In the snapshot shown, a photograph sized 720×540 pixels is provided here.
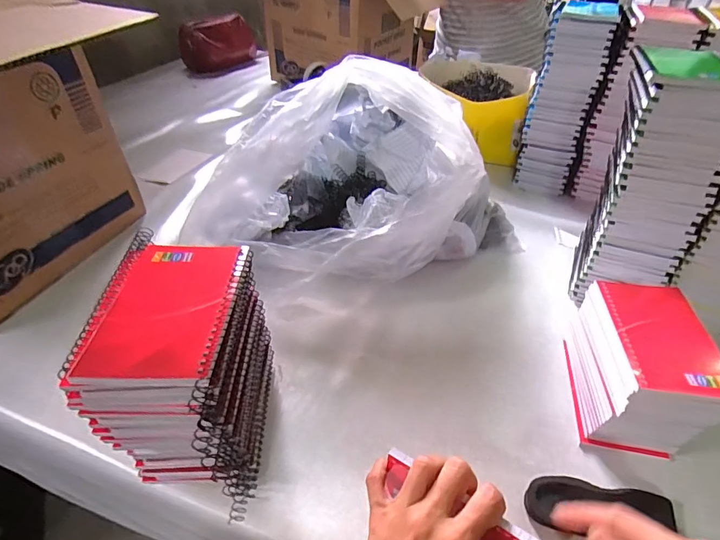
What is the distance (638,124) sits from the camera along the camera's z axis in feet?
1.357

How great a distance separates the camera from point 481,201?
0.624m

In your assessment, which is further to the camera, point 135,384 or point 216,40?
point 216,40

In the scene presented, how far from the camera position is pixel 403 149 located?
0.588 m

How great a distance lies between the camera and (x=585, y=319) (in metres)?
0.433

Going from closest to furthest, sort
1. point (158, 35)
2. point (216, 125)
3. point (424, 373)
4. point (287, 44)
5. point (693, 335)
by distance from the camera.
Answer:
point (693, 335)
point (424, 373)
point (216, 125)
point (287, 44)
point (158, 35)

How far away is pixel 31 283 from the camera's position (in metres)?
0.551

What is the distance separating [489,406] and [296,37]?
3.179 ft

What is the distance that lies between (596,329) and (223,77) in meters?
1.150

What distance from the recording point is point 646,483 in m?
0.375

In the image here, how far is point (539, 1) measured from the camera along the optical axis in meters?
1.039

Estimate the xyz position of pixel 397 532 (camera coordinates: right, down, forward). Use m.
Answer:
(0.025, 0.175, 0.285)

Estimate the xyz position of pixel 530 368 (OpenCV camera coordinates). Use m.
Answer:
(0.193, 0.111, 0.474)

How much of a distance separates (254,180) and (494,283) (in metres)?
0.343

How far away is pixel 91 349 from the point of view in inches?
11.03

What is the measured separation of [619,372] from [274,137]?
445mm

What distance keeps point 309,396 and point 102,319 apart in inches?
8.51

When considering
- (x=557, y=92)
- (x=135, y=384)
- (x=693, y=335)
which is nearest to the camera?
(x=135, y=384)

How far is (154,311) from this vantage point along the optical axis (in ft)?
1.005

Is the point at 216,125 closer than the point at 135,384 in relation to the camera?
No

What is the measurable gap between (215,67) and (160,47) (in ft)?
0.588

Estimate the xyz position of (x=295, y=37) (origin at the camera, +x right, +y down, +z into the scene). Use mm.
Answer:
(-152, -561, 1048)

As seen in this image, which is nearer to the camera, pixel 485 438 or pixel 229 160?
pixel 485 438
